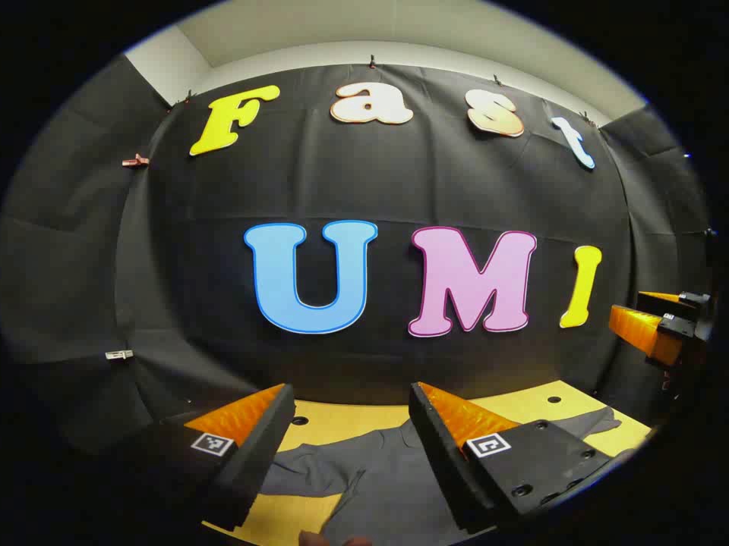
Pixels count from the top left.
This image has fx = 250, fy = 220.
(1) Estimate, in the real 3D scene, the distance from point <409, 195> to the yellow table seen at <536, 406>. (in centimetres)
Solution: Best guess: 86.5 centimeters.
(2) From the camera, how far is point <409, 195>? (in centimetres)
Solution: I'd say 58.1 centimeters.
(3) Can you tell if the yellow table seen at <536, 406> is more than 100 centimeters away from the camera?
Solution: No
(4) How far does point <274, 161> lie from the point of view of this shot? (in centimetres)
Solution: About 56.6 centimeters from the camera.
(5) Can you tell how far point <319, 426> is from the camera? (in centimetres)
Solution: Estimated at 54.4 centimeters.
(6) From this vantage point, how far off is point <279, 179>? (in centimetres)
Solution: 57.0 centimeters from the camera.
